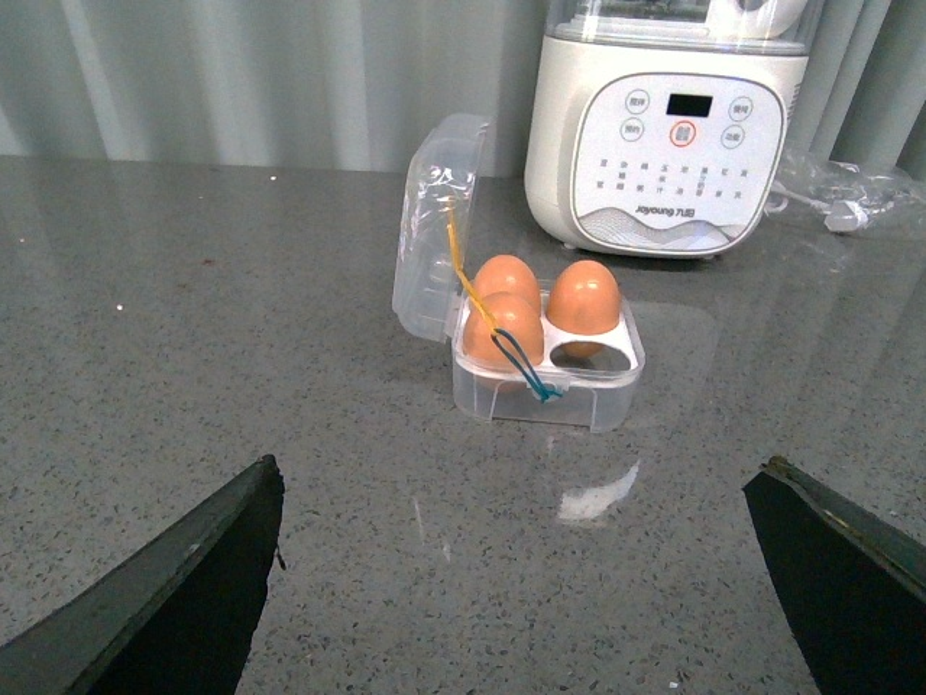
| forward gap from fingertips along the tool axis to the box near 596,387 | 6.5 in. |
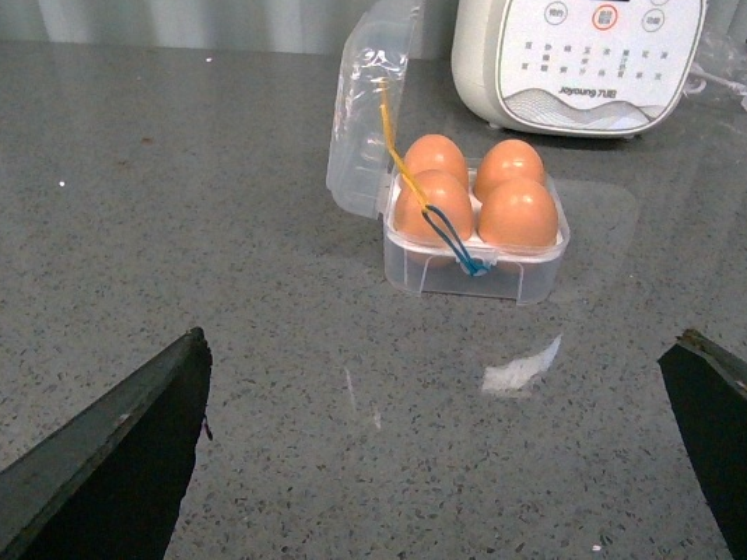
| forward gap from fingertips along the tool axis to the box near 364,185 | 7.3 in. |
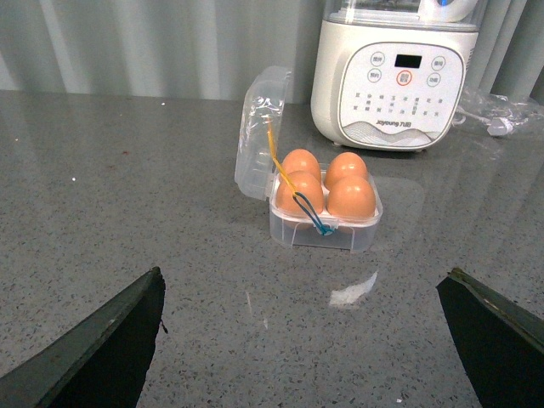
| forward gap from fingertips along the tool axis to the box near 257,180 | 7.2 in. |
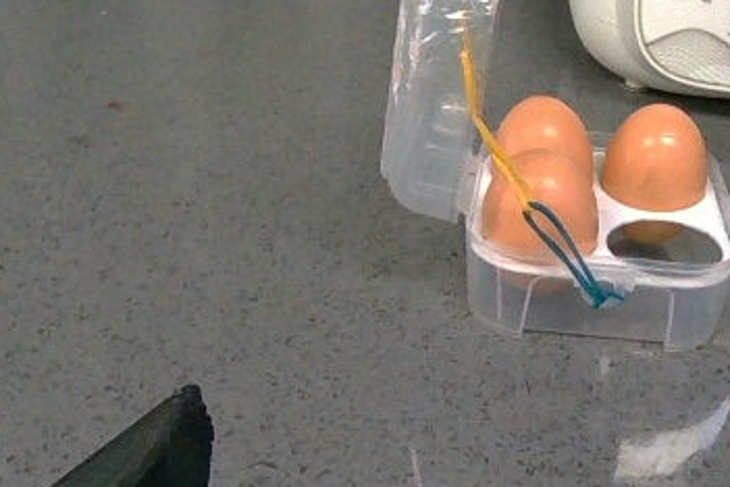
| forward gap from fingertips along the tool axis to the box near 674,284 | 6.5 in. |
